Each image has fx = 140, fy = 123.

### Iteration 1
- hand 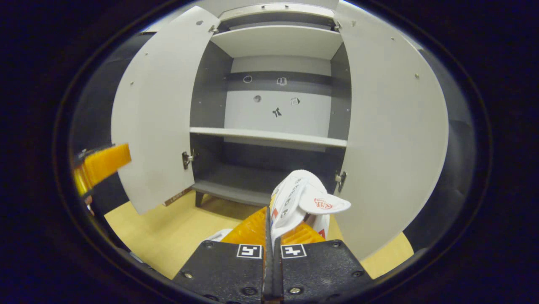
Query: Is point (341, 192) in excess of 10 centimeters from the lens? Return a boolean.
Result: true

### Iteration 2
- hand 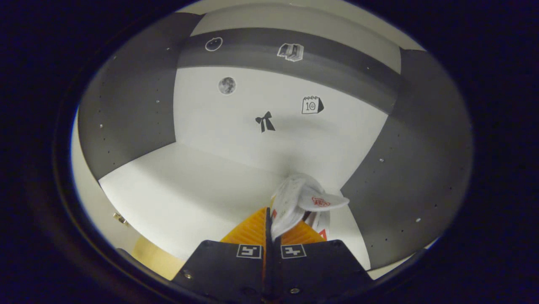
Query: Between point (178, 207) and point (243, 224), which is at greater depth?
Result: point (178, 207)

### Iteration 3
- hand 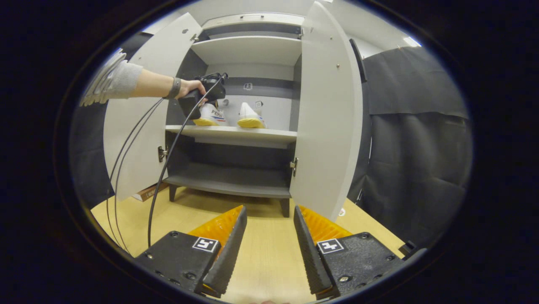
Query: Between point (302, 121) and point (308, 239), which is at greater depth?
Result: point (302, 121)
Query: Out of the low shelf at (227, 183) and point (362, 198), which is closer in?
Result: the low shelf at (227, 183)
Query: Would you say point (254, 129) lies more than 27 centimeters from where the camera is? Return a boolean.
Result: true
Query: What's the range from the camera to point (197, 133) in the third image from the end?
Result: ~41.4 centimeters
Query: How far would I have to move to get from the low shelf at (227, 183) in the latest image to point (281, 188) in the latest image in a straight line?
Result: ~18.4 centimeters

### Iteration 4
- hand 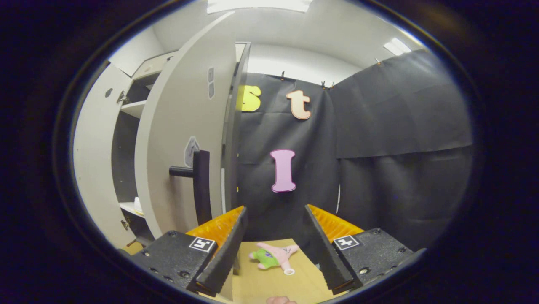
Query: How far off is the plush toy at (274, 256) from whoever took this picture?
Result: ~45.4 centimeters
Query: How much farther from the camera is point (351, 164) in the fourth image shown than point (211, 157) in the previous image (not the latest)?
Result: 14.1 centimeters
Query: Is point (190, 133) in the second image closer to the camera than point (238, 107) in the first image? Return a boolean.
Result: true
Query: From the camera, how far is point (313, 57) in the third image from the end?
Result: ~16.5 centimeters
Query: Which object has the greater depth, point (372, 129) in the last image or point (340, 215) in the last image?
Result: point (340, 215) in the last image
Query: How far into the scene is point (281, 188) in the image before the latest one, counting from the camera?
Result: ~43.6 centimeters
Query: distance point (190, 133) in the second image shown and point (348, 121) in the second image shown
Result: ~37.2 centimeters
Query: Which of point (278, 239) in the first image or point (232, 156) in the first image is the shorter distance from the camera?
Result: point (278, 239) in the first image
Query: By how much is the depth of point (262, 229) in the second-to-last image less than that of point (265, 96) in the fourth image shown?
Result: 53.1 centimeters
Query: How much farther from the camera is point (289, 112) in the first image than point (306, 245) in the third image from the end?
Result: 50.1 centimeters
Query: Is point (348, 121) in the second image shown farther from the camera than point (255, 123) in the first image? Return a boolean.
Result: false
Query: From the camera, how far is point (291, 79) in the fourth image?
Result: ~95.6 centimeters
